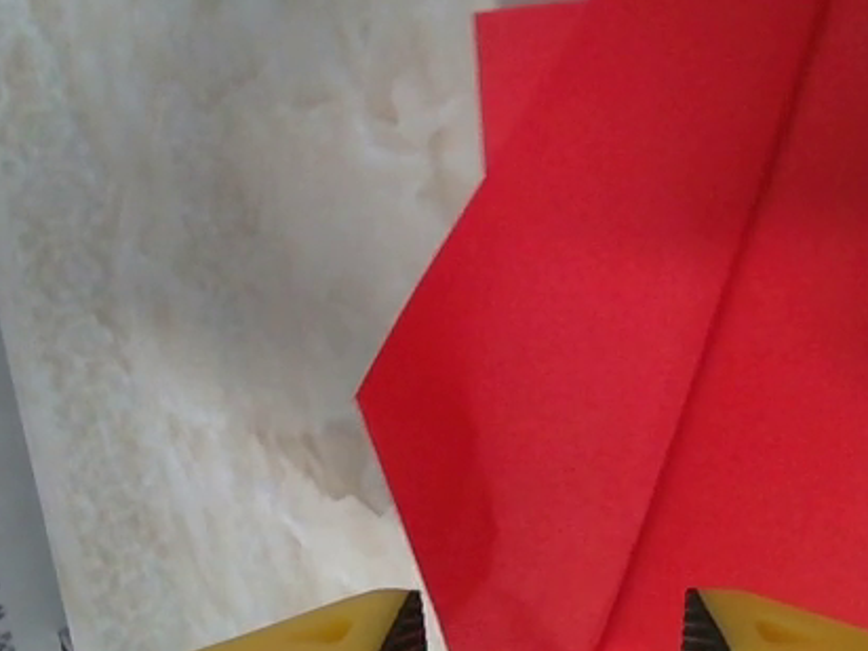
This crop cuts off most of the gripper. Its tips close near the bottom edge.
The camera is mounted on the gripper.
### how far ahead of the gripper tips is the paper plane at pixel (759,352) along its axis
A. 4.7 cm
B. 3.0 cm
A. 4.7 cm

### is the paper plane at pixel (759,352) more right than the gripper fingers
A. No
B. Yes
B. Yes

